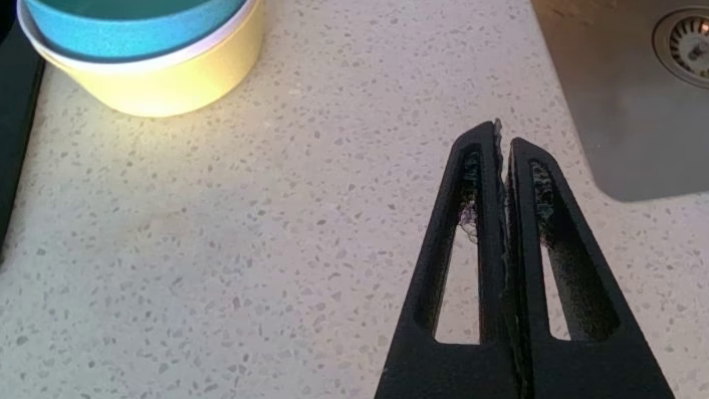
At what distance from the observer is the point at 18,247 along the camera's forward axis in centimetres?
33.0

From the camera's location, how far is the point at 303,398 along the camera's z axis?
0.275m

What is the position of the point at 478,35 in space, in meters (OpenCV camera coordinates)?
(0.071, -0.094, 0.365)

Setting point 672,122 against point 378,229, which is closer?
point 378,229

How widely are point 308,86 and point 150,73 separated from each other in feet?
0.267

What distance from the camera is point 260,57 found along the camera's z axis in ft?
1.232

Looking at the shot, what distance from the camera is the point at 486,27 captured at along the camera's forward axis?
1.203ft

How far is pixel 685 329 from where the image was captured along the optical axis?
0.262 m

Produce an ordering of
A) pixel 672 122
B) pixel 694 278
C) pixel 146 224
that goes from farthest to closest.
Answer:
pixel 672 122 > pixel 146 224 > pixel 694 278

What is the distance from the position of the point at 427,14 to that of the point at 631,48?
33.2 cm

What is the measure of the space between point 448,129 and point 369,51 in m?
0.070

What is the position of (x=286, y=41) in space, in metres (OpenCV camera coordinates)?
(-0.037, -0.091, 0.379)

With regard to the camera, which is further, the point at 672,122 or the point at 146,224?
the point at 672,122

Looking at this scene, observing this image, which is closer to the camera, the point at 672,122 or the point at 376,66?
the point at 376,66

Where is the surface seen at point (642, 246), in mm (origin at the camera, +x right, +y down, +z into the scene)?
(130, 21, 282)

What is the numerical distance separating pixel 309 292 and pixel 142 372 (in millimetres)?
76

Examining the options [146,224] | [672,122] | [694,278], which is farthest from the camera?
[672,122]

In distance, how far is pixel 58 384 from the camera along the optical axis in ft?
0.960

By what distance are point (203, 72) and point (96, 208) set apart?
0.084 metres

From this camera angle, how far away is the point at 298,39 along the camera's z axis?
14.93 inches

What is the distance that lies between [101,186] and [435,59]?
0.606ft

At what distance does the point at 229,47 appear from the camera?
33.5cm

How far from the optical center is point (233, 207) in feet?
1.079
